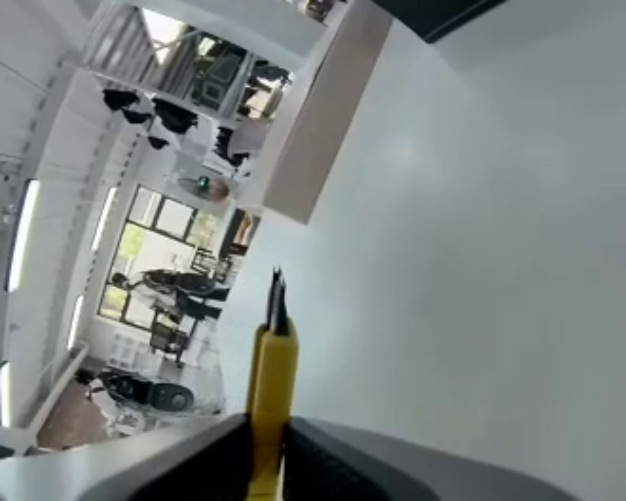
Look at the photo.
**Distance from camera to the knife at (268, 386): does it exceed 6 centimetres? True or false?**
True.

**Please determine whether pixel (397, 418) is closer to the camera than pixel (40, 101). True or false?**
True.

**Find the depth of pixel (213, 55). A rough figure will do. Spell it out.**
One hundred forty-three centimetres.

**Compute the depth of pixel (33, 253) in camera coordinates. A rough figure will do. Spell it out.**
Two hundred seventy-two centimetres.

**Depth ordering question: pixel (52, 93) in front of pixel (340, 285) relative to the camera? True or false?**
False.

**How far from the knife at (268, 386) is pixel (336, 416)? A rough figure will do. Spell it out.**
Ten centimetres.

